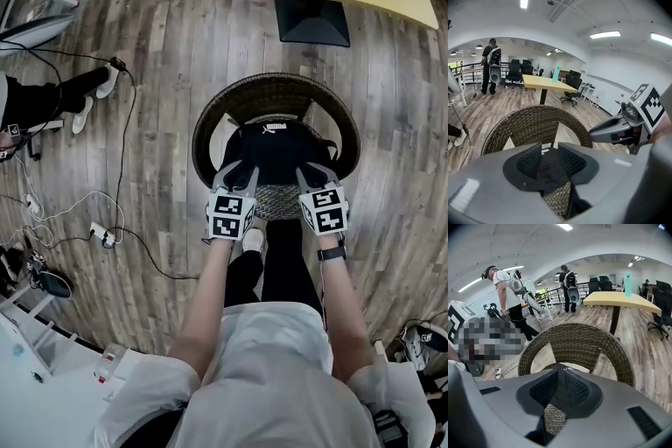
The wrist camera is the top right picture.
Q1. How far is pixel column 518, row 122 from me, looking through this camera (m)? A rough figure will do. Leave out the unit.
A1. 0.26

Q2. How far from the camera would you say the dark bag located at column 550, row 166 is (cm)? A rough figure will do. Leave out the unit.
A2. 29

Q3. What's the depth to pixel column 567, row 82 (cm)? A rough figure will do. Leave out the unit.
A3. 192

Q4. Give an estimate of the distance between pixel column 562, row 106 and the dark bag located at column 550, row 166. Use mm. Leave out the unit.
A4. 1877

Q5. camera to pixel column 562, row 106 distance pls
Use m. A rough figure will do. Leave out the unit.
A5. 2.10

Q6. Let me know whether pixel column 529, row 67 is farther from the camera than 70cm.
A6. yes

